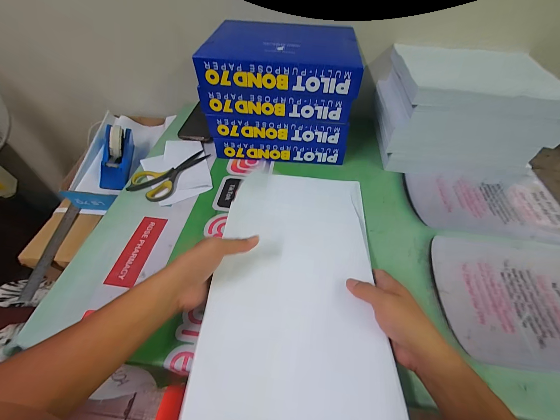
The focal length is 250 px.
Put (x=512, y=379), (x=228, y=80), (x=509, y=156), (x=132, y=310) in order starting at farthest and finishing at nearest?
(x=509, y=156)
(x=228, y=80)
(x=512, y=379)
(x=132, y=310)

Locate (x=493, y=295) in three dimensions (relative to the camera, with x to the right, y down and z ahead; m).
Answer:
(0.324, 0.129, 0.374)

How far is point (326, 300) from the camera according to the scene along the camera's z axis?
32.2 centimetres

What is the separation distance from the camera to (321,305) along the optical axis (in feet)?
1.046

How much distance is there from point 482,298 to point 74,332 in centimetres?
51.7

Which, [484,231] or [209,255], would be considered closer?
[209,255]

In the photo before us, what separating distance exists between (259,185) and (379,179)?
0.854 feet

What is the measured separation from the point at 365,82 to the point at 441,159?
9.99 inches

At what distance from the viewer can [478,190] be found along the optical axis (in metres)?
0.517

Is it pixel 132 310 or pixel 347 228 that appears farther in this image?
pixel 347 228

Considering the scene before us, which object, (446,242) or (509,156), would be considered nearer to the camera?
(446,242)

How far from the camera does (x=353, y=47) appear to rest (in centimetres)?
43.4

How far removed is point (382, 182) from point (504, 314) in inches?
11.14

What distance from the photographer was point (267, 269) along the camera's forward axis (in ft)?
1.120

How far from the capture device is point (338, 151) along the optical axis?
1.687 ft

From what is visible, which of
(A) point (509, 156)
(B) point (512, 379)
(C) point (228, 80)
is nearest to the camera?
(B) point (512, 379)

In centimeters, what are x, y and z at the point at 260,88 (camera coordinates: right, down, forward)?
(-3.4, -21.0, 42.6)

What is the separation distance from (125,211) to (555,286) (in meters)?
0.715

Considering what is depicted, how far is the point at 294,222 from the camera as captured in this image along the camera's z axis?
1.310 feet

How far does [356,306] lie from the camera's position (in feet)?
1.013

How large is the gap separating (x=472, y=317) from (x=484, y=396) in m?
0.150

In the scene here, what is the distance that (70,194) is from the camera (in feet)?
1.915

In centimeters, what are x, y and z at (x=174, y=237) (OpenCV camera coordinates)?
(-17.5, 4.6, 41.0)
